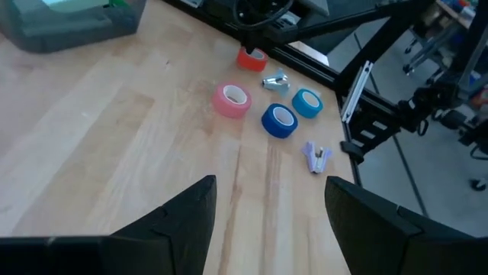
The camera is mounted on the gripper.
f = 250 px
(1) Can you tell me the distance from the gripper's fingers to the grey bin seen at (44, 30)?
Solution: 360 millimeters
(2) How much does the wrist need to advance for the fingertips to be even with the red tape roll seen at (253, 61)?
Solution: 430 millimeters
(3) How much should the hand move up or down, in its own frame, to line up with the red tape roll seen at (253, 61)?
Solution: up by 34 millimeters
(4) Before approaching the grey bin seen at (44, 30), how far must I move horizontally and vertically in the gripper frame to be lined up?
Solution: left by 261 millimeters, up by 80 millimeters
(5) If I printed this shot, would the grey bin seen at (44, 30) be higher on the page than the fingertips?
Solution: yes
